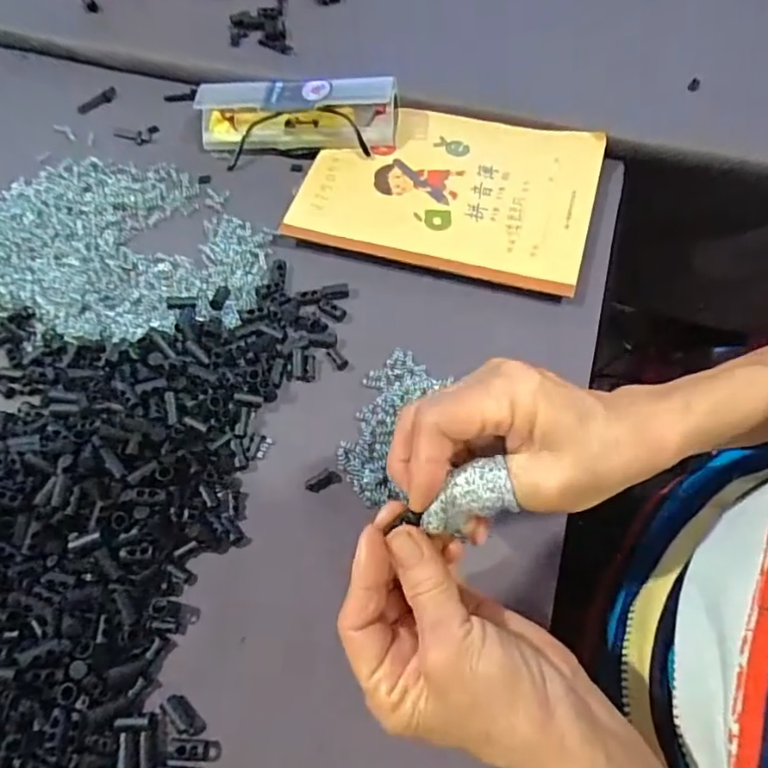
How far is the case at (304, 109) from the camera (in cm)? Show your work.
Edges: (200, 118), (396, 113)
Physical size: about 14.8 cm
Size in the image = sqrt((396 - 200)^2 + (118 - 113)^2) = 196 px
Focal length: about 590 px
Depth = focal length * physical size / size in the image = 590 * 14.8 / 196 = 44.6 cm
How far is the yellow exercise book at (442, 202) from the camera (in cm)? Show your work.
Edges: (314, 161), (591, 218)
Physical size: about 20.6 cm
Size in the image = sqrt((591 - 314)^2 + (218 - 161)^2) = 283 px
Depth = focal length * physical size / size in the image = 590 * 20.6 / 283 = 42.9 cm
